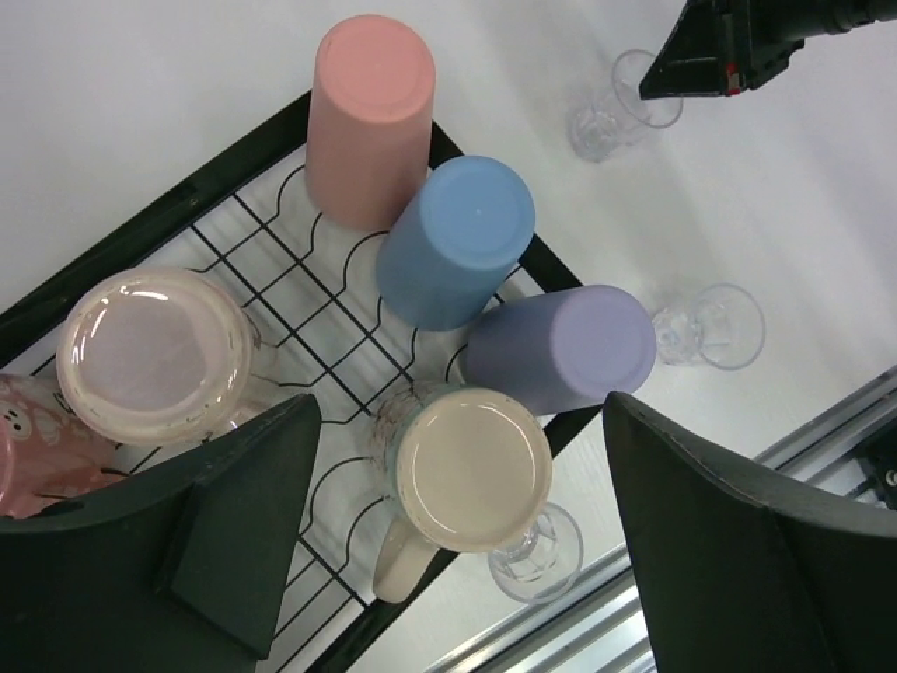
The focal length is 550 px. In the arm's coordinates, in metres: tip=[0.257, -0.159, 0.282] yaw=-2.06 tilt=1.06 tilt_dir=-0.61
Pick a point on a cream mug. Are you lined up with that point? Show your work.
Cream mug: at (473, 470)
Going straight down, the gripper lands at: (416, 420)
Gap right in the picture ≈ 0.027 m
Gap up in the picture ≈ -0.022 m
Picture right, in the arm's axes = (cos(yaw), sin(yaw)) = (cos(-2.06), sin(-2.06)) = (-0.470, -0.883)
Picture up, in the arm's axes = (-sin(yaw), cos(yaw)) = (0.883, -0.470)
Move = gap right · picture right + gap up · picture up = 0.027 · (-0.470, -0.883) + (-0.022) · (0.883, -0.470) = (-0.032, -0.014) m
Target = tip + move = (0.257, -0.159) + (-0.032, -0.014) = (0.225, -0.173) m
Length of the move = √((-0.032)² + (-0.014)²) = 0.035 m
Lined up (within 0.02 m)? 0.035 ≥ 0.02, so no
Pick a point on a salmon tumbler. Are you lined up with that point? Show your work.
Salmon tumbler: at (372, 118)
Going straight down, the gripper lands at: (416, 420)
Gap right in the picture ≈ -0.024 m
Gap up in the picture ≈ 0.149 m
Picture right, in the arm's axes = (cos(yaw), sin(yaw)) = (cos(-2.06), sin(-2.06)) = (-0.470, -0.883)
Picture up, in the arm's axes = (-sin(yaw), cos(yaw)) = (0.883, -0.470)
Move = gap right · picture right + gap up · picture up = -0.024 · (-0.470, -0.883) + 0.149 · (0.883, -0.470) = (0.143, -0.049) m
Target = tip + move = (0.257, -0.159) + (0.143, -0.049) = (0.400, -0.208) m
Length of the move = √(0.143² + (-0.049)²) = 0.151 m
Lined up (within 0.02 m)? 0.151 ≥ 0.02, so no
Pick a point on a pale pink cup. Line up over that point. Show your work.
Pale pink cup: at (147, 352)
Going straight down, the gripper lands at: (416, 420)
Gap right in the picture ≈ -0.122 m
Gap up in the picture ≈ 0.030 m
Picture right, in the arm's axes = (cos(yaw), sin(yaw)) = (cos(-2.06), sin(-2.06)) = (-0.470, -0.883)
Picture up, in the arm's axes = (-sin(yaw), cos(yaw)) = (0.883, -0.470)
Move = gap right · picture right + gap up · picture up = -0.122 · (-0.470, -0.883) + 0.030 · (0.883, -0.470) = (0.084, 0.094) m
Target = tip + move = (0.257, -0.159) + (0.084, 0.094) = (0.341, -0.065) m
Length of the move = √(0.084² + 0.094²) = 0.126 m
Already lined up (within 0.02 m)? 0.126 ≥ 0.02, so no
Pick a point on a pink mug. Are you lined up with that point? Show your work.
Pink mug: at (28, 436)
Going straight down, the gripper lands at: (416, 420)
Gap right in the picture ≈ -0.176 m
Gap up in the picture ≈ -0.008 m
Picture right, in the arm's axes = (cos(yaw), sin(yaw)) = (cos(-2.06), sin(-2.06)) = (-0.470, -0.883)
Picture up, in the arm's axes = (-sin(yaw), cos(yaw)) = (0.883, -0.470)
Move = gap right · picture right + gap up · picture up = -0.176 · (-0.470, -0.883) + (-0.008) · (0.883, -0.470) = (0.076, 0.159) m
Target = tip + move = (0.257, -0.159) + (0.076, 0.159) = (0.333, 0.000) m
Length of the move = √(0.076² + 0.159²) = 0.176 m
Lined up (within 0.02 m)? 0.176 ≥ 0.02, so no
